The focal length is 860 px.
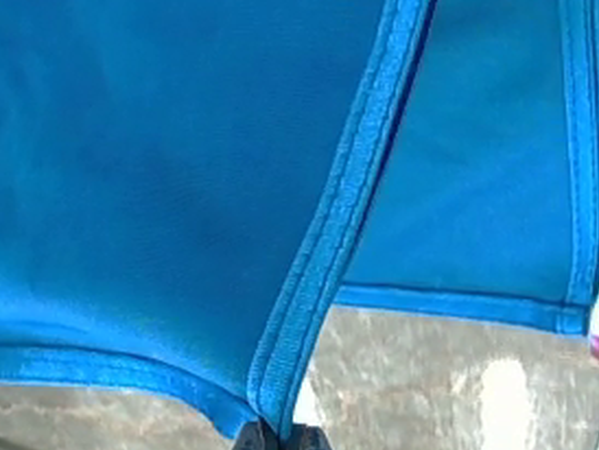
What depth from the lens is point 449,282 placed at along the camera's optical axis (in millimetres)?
283

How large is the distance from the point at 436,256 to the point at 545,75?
69 mm

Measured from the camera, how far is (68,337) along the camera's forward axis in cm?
18.8

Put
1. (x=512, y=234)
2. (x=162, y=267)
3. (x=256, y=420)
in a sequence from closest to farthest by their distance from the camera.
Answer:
(x=256, y=420)
(x=162, y=267)
(x=512, y=234)

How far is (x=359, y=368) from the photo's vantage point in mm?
333

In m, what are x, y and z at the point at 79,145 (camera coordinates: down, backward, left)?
(-0.019, -0.211, 0.053)

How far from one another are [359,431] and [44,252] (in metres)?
0.192

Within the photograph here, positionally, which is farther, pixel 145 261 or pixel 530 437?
pixel 530 437

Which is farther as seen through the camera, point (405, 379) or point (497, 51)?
point (405, 379)

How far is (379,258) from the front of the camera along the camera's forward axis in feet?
0.949

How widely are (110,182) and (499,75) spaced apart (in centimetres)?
11.4

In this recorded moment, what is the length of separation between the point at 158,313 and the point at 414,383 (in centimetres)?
17.4

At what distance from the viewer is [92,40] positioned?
22.5 centimetres

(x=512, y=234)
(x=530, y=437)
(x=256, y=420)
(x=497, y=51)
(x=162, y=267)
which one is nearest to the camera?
(x=256, y=420)

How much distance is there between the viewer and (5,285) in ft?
0.651

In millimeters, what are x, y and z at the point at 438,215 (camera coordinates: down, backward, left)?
(-3, -273, -44)

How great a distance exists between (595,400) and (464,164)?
95 millimetres

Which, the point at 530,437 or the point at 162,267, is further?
the point at 530,437

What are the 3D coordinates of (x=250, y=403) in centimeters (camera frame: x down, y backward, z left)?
(3.1, -14.8, 0.9)

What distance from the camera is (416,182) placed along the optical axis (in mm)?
270

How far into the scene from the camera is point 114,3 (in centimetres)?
22.6

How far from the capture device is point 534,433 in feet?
1.001

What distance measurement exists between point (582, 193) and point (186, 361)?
0.458 ft
